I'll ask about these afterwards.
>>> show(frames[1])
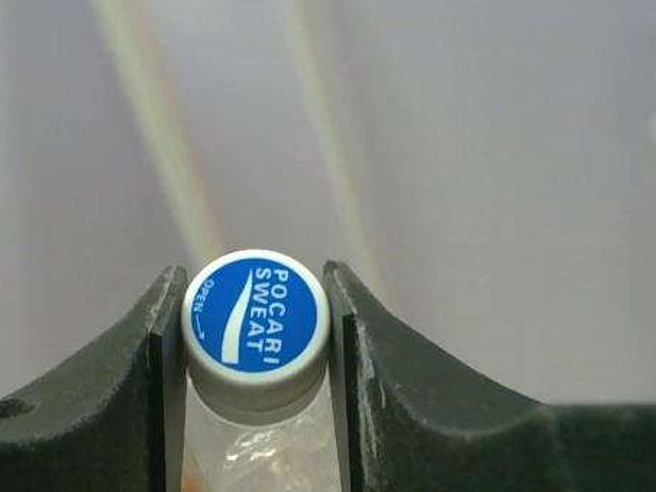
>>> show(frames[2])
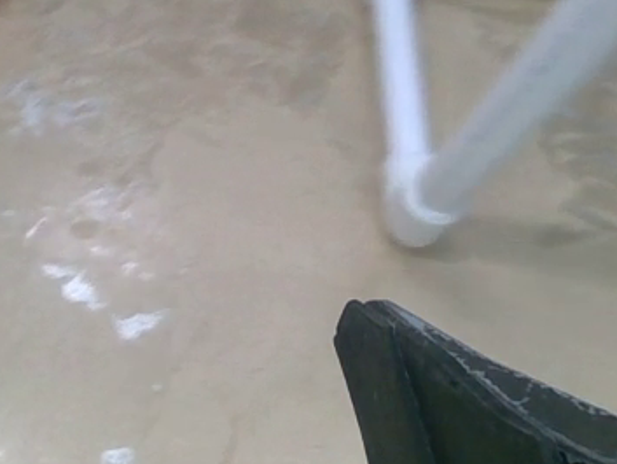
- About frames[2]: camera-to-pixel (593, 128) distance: 50.2 cm
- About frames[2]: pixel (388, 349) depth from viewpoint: 12.9 cm
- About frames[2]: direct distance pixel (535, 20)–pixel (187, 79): 23.8 cm
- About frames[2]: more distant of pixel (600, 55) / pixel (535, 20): pixel (535, 20)
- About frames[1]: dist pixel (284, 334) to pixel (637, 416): 8.9 cm
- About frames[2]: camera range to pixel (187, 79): 45.9 cm
